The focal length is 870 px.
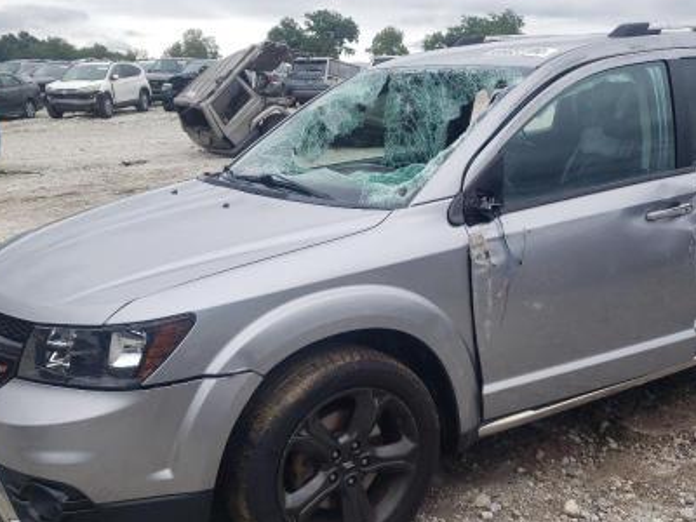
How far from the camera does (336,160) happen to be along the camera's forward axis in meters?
3.71

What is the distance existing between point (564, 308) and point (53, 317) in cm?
173

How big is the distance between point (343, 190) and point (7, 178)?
437 inches

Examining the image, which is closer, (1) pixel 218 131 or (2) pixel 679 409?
(2) pixel 679 409

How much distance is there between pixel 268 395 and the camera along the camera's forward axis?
2.69m

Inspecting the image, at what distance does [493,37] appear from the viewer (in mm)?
4333

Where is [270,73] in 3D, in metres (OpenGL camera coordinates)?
(-1.32, 3.23, -15.50)

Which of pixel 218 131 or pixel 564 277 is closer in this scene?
pixel 564 277

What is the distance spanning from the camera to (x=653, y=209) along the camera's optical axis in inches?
132

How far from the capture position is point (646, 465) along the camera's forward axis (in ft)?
11.6

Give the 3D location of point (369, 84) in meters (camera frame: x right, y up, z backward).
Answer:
(0.10, 0.80, -4.04)

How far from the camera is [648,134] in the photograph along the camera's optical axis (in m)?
3.48

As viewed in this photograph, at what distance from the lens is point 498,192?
3.06 meters

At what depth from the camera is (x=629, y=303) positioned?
3.31 meters

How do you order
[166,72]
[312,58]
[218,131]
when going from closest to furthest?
[218,131] < [312,58] < [166,72]

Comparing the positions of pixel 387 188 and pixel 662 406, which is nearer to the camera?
pixel 387 188

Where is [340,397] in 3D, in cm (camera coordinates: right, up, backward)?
(-2, -44, -279)

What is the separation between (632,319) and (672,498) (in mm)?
720

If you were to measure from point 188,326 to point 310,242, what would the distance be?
50cm

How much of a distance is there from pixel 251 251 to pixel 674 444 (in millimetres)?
2142

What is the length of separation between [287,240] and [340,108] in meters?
1.32

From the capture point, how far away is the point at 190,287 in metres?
2.61

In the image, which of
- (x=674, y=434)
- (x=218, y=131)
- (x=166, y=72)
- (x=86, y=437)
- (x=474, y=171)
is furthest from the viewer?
(x=166, y=72)
